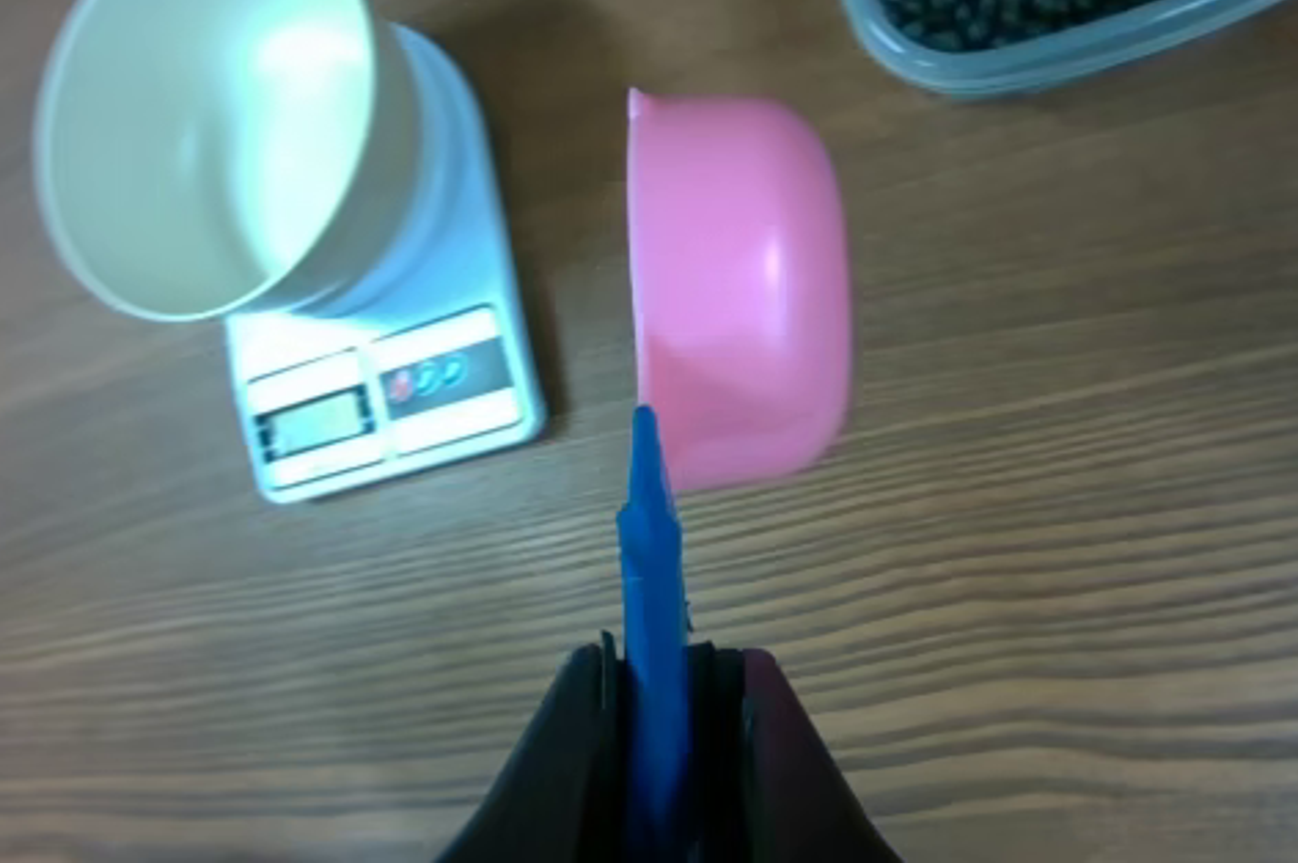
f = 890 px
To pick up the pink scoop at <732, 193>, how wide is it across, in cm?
3.3 centimetres
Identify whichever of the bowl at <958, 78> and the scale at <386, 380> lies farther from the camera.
the scale
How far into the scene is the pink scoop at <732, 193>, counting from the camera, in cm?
13.5 centimetres
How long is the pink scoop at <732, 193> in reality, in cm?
6.1 centimetres
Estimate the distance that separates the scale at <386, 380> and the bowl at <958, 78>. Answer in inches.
10.7 inches
